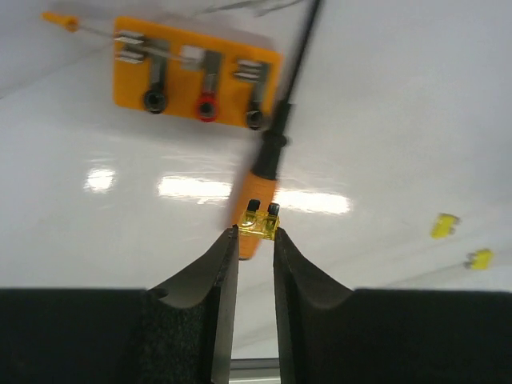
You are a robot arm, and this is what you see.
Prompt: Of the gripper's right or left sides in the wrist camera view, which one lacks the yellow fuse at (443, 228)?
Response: left

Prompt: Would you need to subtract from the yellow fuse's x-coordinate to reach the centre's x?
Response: yes

